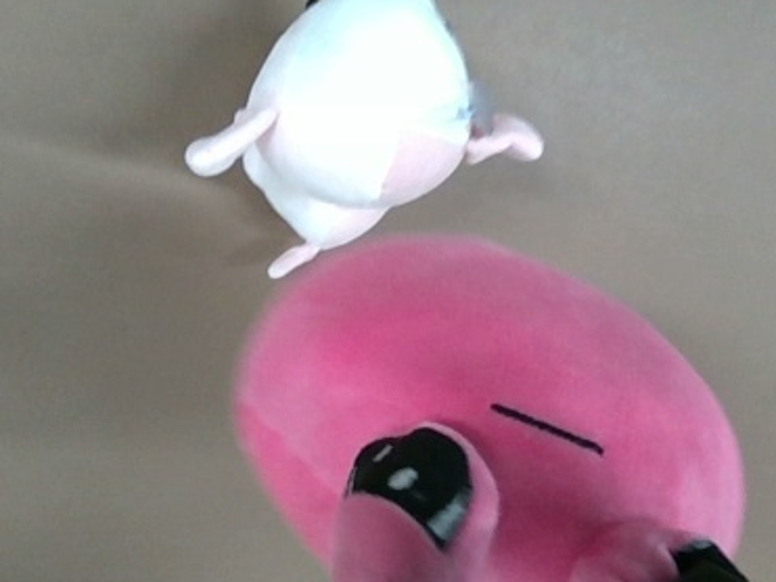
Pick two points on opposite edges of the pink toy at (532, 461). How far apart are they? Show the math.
Real span ≈ 16.6 cm
Endpoints: (244, 443), (740, 475)
Span in pixels = √((740 - 244)² + (475 - 443)²) = 497 px
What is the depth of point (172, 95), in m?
0.467
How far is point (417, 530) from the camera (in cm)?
19.7
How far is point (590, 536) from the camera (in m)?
0.228
